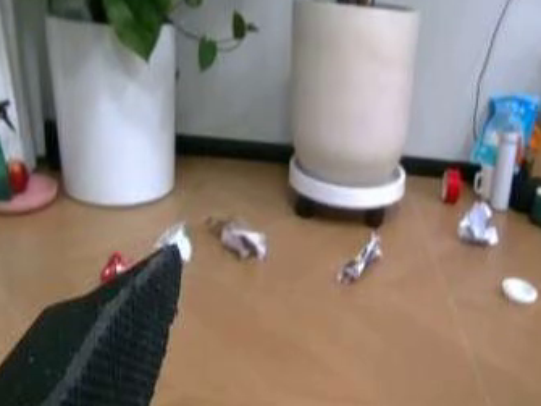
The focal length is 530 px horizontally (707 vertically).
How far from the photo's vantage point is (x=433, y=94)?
1.965 m

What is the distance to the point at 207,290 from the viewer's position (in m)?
1.264

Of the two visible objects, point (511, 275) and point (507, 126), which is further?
point (507, 126)

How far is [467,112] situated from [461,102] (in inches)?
1.55

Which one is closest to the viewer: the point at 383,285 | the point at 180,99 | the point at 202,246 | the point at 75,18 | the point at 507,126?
the point at 383,285

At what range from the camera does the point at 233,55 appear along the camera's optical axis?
6.608ft

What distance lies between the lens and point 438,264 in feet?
4.609

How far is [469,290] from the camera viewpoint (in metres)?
1.294

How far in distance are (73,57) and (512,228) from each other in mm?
1381

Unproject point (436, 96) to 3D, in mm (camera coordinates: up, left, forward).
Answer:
(310, -647, 1963)

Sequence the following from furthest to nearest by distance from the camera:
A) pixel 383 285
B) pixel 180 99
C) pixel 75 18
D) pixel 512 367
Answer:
pixel 180 99 > pixel 75 18 > pixel 383 285 > pixel 512 367

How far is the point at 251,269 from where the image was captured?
4.428ft

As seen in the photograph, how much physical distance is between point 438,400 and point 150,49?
3.329 ft

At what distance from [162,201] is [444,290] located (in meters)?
0.900

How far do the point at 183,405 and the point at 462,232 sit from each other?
98.1cm

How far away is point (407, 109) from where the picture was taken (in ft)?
5.163

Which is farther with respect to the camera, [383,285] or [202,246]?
[202,246]

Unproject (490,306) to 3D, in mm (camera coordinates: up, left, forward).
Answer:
(-192, -550, 1225)

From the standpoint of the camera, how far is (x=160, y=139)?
1.675 meters

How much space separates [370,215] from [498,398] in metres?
0.701

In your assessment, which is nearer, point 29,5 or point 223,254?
point 223,254

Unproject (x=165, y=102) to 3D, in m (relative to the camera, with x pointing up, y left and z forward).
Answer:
(0.226, 0.310, 1.674)

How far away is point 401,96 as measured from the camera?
1526 mm
